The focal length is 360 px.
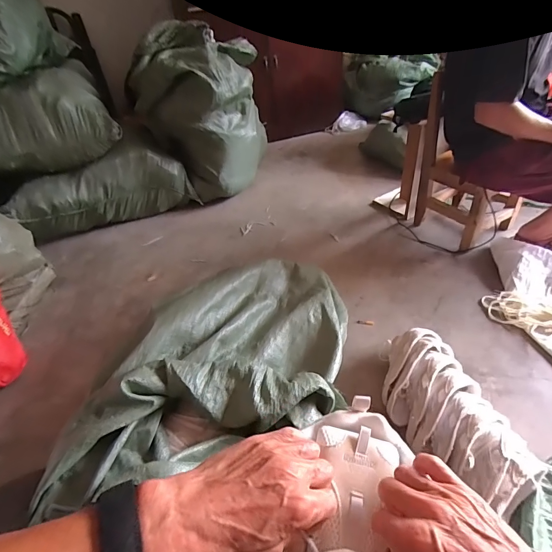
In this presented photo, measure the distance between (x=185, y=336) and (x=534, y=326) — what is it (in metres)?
0.991

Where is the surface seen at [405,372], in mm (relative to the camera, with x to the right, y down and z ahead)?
(314, 234, 878)

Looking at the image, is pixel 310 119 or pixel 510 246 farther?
pixel 310 119

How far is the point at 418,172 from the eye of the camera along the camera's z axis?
4.633 ft

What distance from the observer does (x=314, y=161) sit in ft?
7.084

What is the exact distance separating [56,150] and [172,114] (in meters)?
0.488

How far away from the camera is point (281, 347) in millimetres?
933

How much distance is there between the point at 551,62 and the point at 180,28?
148.3 centimetres

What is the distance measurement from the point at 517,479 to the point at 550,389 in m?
0.403

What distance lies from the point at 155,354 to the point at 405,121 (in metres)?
1.216

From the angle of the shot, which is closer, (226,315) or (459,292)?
(226,315)

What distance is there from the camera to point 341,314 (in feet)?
3.449

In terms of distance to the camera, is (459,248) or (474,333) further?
(459,248)

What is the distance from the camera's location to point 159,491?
244 millimetres

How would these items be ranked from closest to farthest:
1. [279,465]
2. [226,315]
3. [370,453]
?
[279,465] < [370,453] < [226,315]

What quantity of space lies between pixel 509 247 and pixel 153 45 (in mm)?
1732

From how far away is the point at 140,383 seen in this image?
0.734 meters

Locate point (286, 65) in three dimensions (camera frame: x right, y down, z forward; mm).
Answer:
(66, -1293, 2223)

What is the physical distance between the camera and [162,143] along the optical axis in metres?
1.725

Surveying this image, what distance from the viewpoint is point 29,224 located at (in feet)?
4.858

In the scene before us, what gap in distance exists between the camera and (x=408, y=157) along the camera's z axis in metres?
1.466

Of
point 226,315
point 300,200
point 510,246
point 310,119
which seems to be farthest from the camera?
point 310,119

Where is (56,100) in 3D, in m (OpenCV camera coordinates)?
(-0.828, -0.662, 1.368)
